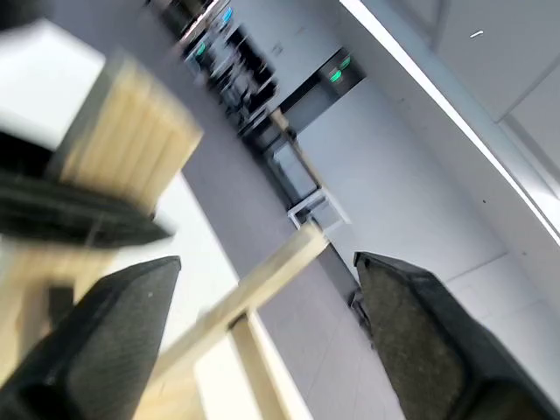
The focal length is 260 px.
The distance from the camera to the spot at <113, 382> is 6.0 centimeters.
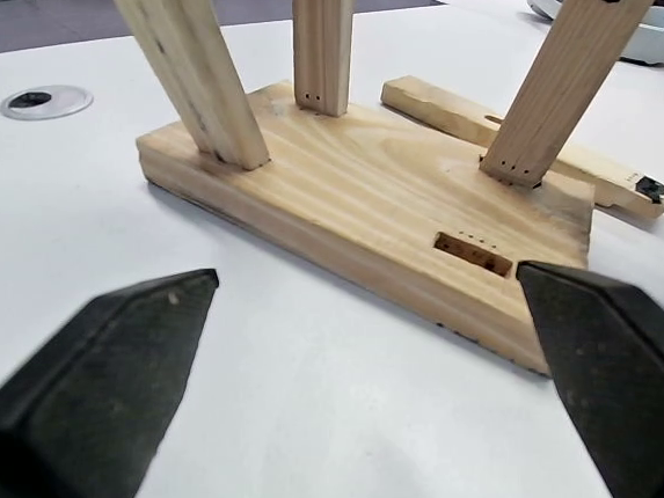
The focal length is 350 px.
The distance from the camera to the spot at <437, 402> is 14.3 centimeters.
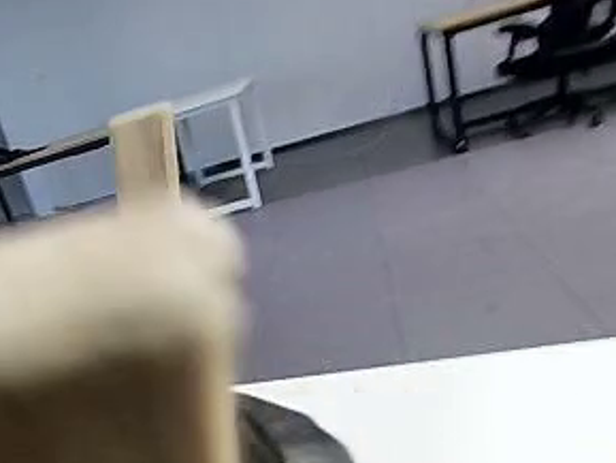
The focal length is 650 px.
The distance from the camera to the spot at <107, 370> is 4.6 centimeters.
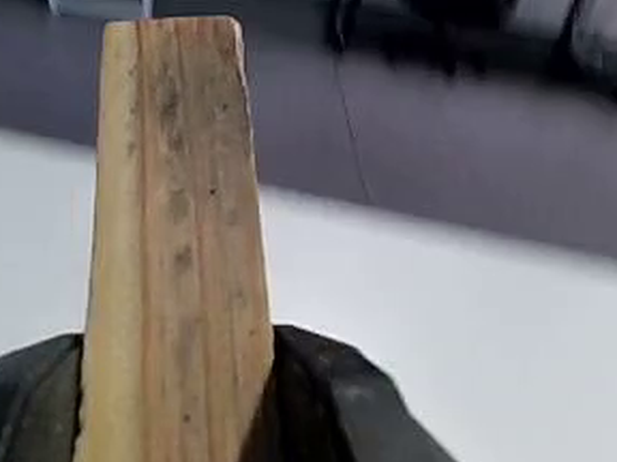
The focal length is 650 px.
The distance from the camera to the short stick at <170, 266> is 9.4 centimeters.
